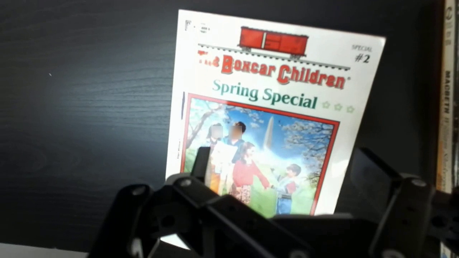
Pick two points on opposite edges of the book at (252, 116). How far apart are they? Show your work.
Actual size ≈ 14.1 cm
Edges: (171, 106), (357, 131)
Size in the image = sqrt((357 - 171)^2 + (131 - 106)^2) = 188 px
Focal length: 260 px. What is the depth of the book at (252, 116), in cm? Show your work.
Distance from the camera = focal length * actual size / size in the image = 260 * 14.1 / 188 = 19.5 cm
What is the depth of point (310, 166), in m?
0.201
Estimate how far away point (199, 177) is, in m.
0.125
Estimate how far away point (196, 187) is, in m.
0.112
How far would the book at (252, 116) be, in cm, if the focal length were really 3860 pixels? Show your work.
Distance from the camera = focal length * actual size / size in the image = 3860 * 14.1 / 188 = 289.5 cm
